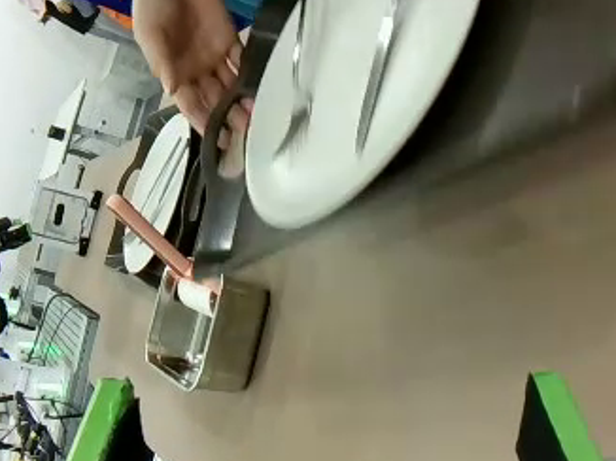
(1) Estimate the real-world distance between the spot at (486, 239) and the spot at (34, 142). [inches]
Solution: 202.1 inches
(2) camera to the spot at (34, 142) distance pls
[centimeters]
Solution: 499.9 centimeters
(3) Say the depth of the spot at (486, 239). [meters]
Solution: 0.426 meters
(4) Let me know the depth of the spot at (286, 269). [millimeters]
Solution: 650 millimeters
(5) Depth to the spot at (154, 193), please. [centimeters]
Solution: 108.6 centimeters
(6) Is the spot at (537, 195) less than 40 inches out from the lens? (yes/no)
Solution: yes
